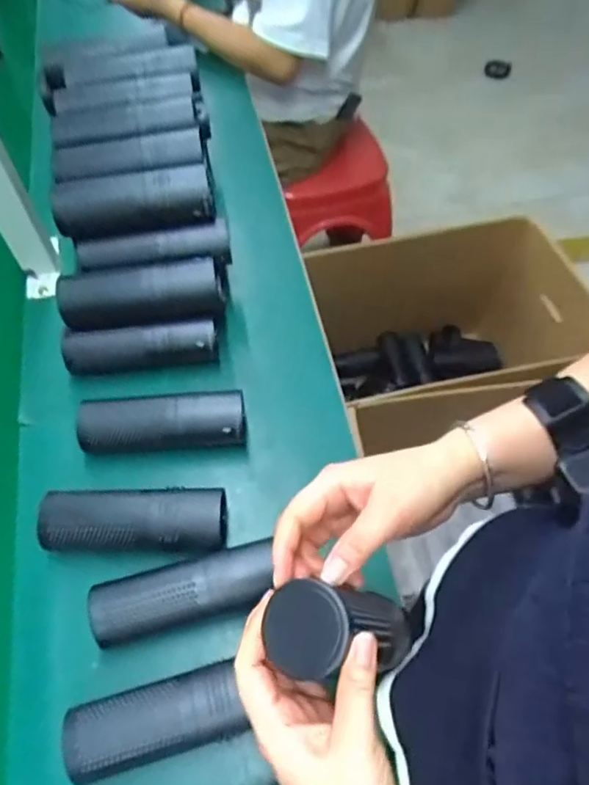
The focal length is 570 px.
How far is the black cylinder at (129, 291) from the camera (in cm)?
60.0
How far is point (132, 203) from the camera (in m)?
0.59
